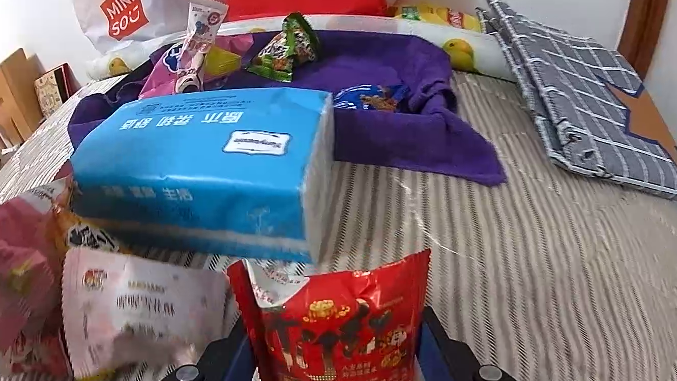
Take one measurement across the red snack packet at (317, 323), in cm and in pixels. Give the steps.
Actual size ~ 5.5 cm
Endpoints: (246, 328), (420, 318)
Size in pixels = sqrt((420 - 246)**2 + (328 - 318)**2) = 174 px
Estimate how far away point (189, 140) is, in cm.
12.7
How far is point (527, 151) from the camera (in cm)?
22.5
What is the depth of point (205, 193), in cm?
11.8
